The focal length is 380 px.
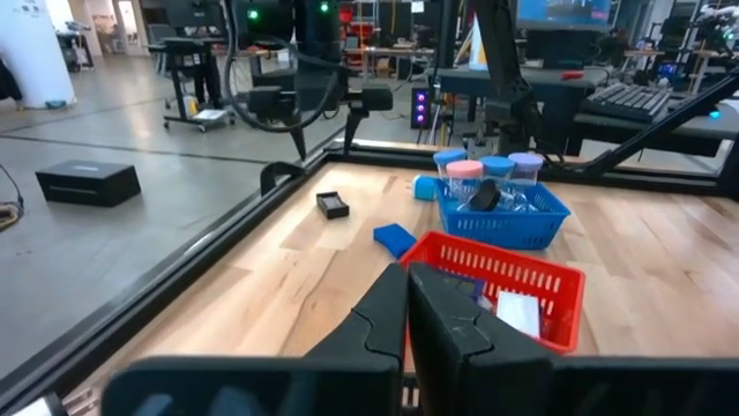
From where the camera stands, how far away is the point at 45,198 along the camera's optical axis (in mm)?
2572

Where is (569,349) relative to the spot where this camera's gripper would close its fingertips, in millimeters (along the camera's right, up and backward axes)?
(123, -74, -141)

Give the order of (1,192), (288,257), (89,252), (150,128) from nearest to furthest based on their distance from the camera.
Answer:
1. (288,257)
2. (89,252)
3. (1,192)
4. (150,128)

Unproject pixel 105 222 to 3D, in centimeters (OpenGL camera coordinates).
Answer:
(-163.7, -6.8, -226.8)

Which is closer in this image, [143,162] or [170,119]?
[143,162]

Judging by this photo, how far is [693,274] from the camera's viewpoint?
1.410 ft

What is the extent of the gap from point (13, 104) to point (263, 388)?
21.816ft

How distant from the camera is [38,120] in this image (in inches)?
171.38

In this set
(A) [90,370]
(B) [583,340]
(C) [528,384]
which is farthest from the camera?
(B) [583,340]

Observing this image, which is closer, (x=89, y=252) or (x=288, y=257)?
(x=288, y=257)

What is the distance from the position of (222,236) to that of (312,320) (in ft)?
0.621

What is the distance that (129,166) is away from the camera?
8.552 ft

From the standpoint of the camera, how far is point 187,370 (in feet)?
0.112

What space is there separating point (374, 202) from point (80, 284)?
1806mm

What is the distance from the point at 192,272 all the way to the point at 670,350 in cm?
46.9

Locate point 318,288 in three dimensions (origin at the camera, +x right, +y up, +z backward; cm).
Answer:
(-5.9, -8.2, -40.0)

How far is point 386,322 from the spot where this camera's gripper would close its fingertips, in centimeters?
4.3

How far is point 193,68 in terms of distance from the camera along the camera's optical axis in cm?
424.3

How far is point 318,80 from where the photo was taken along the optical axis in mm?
431

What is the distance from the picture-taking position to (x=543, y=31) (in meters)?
1.114

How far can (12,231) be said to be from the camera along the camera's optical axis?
2.155 meters

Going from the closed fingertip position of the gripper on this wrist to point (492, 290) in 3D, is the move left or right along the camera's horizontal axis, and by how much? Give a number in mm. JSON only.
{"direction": "right", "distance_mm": 111}

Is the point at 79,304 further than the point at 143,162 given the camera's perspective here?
No

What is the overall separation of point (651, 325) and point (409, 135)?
11.257 feet

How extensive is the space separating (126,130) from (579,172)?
15.581 ft

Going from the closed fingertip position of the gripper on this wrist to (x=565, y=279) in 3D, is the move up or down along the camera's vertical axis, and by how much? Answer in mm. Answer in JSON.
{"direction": "down", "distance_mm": 43}

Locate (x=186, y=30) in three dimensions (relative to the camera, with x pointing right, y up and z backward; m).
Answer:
(-1.962, 1.901, -3.898)
